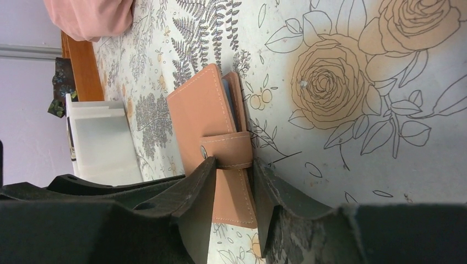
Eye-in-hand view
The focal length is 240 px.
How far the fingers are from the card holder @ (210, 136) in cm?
2.7 centimeters
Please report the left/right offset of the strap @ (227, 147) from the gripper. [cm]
0.4 centimeters left
